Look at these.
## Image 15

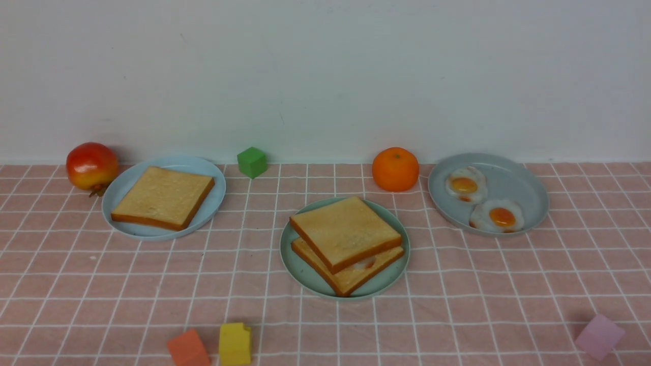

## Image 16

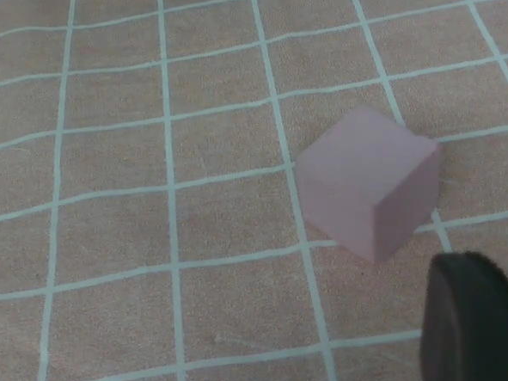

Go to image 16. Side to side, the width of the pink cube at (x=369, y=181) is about 4.9 centimetres.
